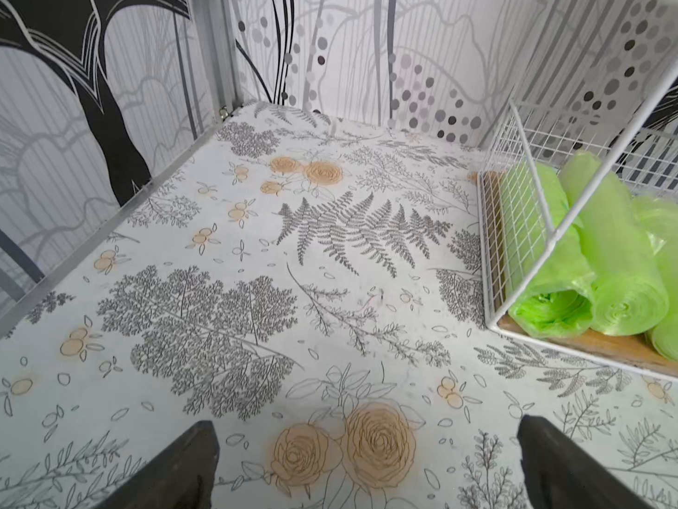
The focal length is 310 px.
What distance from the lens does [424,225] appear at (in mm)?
289

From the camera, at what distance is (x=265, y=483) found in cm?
15.3

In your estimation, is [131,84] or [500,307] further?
[131,84]

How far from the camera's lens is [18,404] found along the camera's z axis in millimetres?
174

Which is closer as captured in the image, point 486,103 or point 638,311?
point 638,311

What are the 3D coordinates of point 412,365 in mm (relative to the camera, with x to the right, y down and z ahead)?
(48, 66, 195)

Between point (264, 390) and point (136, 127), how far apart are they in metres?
0.28

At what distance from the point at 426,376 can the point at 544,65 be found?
0.36m

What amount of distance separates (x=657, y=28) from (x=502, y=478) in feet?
1.42

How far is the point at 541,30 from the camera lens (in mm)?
320

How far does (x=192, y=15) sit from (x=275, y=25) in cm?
8.9

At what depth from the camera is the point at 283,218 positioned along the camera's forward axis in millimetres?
284

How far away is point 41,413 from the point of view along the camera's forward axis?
0.560 feet

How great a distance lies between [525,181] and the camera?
24.2 cm

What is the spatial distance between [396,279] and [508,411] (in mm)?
110

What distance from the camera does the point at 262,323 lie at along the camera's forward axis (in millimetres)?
210

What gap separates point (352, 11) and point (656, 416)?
432 millimetres

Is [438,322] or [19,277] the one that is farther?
[19,277]

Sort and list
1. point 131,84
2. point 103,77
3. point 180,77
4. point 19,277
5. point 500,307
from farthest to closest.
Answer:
point 180,77
point 131,84
point 103,77
point 19,277
point 500,307

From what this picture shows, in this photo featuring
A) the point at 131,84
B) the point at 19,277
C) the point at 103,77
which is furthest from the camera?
the point at 131,84

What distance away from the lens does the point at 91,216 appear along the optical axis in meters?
0.29

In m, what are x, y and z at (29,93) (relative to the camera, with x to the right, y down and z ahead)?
(-0.209, -0.102, 0.232)

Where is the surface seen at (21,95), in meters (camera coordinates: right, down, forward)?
(-0.210, -0.099, 0.227)
